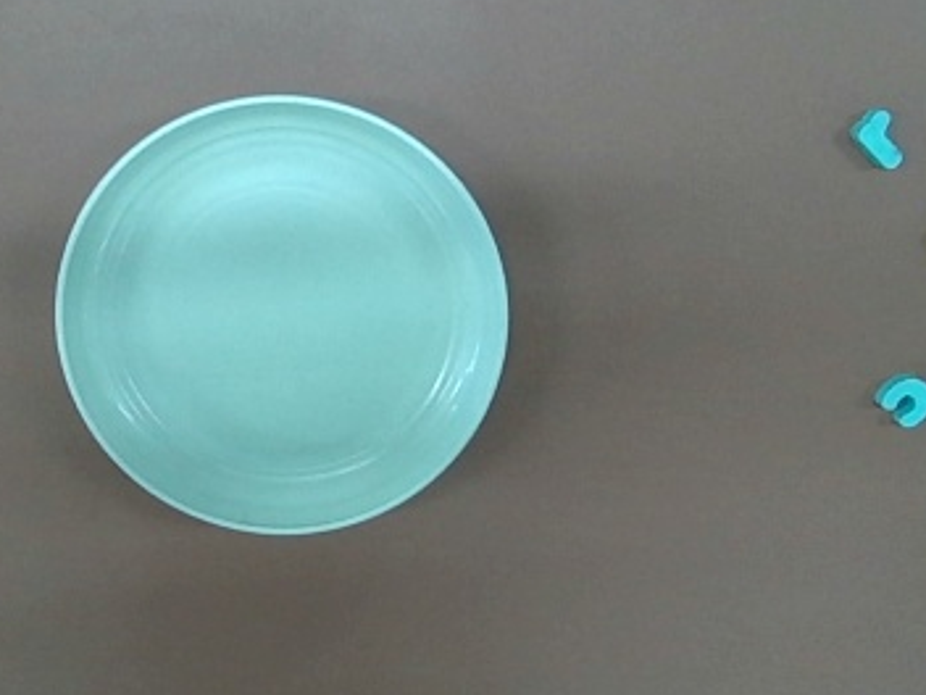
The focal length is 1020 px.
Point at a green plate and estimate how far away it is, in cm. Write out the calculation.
Pixel: (280, 296)
Opposite edges: (56, 315), (506, 315)
Apparent size = 506 - 56 = 450 px
Actual size ≈ 19.5 cm
Depth = focal length × actual size / apparent size = 1020 × 19.5 / 450 = 44.2 cm
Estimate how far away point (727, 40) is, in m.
0.438
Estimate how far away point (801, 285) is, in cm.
47.1
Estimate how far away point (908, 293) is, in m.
0.474
